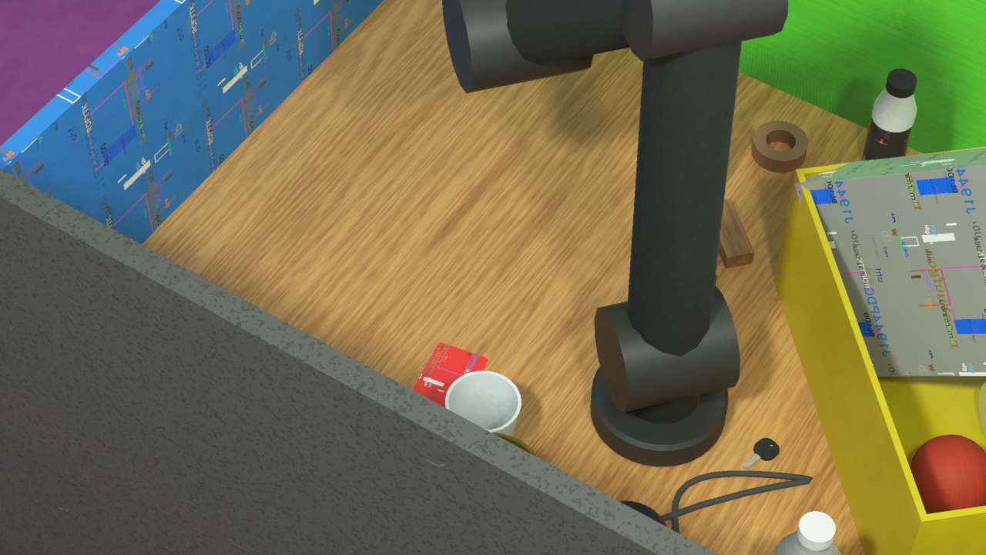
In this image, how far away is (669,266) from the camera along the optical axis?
5.578 feet

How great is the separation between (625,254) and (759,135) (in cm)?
21.4

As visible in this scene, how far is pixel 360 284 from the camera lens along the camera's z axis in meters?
2.014

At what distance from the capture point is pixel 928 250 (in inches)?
70.92

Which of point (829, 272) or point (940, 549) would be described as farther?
point (829, 272)

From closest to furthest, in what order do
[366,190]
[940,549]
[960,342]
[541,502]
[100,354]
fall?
[541,502] → [100,354] → [940,549] → [960,342] → [366,190]

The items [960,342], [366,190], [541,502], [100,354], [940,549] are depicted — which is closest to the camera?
[541,502]

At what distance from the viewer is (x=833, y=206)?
186.0 cm

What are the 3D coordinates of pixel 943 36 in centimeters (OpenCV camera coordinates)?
(50.3, -26.9, 220.3)

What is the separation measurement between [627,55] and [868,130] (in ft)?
0.994

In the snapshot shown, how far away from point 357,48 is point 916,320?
0.734 meters

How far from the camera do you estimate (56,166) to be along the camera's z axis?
184.5 centimetres

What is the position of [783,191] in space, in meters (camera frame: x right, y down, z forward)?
(0.310, -0.091, 2.101)

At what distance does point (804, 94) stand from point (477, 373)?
28.95 inches

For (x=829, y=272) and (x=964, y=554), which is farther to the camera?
(x=829, y=272)

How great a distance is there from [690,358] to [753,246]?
297mm

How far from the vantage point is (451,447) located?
1250mm

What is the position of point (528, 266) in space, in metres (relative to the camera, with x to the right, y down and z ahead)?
(0.036, -0.012, 2.032)

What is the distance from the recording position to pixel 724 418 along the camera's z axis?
6.168 ft

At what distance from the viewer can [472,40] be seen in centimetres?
165.8

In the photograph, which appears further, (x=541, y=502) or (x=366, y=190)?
(x=366, y=190)

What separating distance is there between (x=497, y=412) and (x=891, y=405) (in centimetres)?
38.7

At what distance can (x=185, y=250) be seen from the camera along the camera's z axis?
2040 mm
